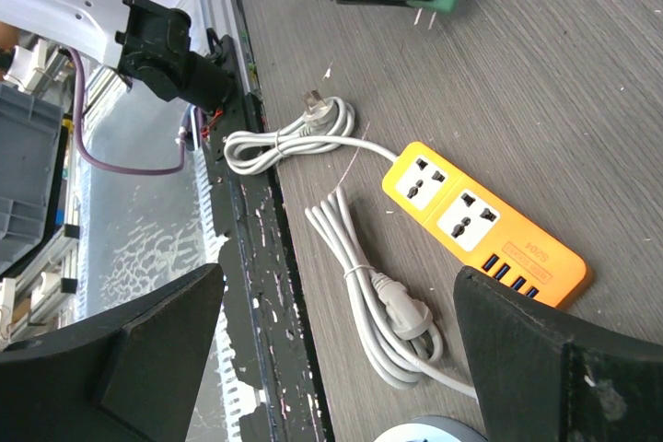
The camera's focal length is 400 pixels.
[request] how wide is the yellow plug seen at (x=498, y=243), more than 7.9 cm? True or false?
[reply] False.
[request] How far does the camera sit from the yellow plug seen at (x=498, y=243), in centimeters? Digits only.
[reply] 26
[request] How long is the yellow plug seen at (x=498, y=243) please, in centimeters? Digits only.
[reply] 16
